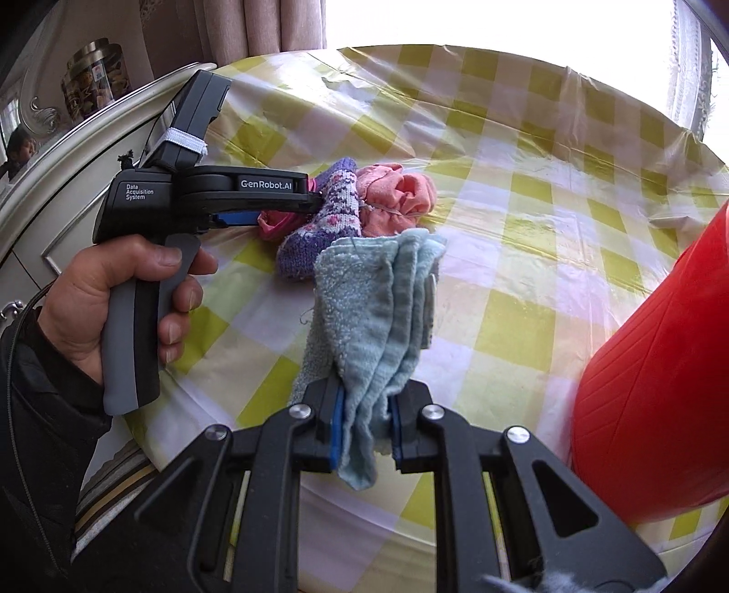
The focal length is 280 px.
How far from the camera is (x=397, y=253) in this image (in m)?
0.104

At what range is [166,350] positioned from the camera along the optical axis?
5.24 inches

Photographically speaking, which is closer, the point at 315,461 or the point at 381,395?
the point at 315,461

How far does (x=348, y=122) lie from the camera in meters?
0.317

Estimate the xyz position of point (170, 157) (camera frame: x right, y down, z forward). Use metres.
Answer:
(-0.104, -0.066, 0.110)

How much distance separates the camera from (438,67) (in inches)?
13.97

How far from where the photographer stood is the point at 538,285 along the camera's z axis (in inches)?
7.76

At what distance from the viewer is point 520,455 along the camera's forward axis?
5.5cm

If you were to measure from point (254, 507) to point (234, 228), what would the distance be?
0.290 m

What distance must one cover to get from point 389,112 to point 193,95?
0.311 meters

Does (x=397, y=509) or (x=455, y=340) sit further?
(x=455, y=340)

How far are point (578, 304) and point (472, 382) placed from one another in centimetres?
11.6

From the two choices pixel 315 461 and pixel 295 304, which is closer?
pixel 315 461

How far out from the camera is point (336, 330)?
0.324 feet

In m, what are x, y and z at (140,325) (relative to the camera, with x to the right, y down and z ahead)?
(-0.130, 0.024, 0.119)

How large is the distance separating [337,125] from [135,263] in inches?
11.48

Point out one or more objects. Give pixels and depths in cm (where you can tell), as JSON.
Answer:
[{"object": "red basket", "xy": [656, 410]}, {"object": "light blue towel", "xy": [377, 310], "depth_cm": 9.8}, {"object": "checked tablecloth", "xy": [523, 192], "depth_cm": 29.0}]

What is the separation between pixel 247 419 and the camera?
14.9cm
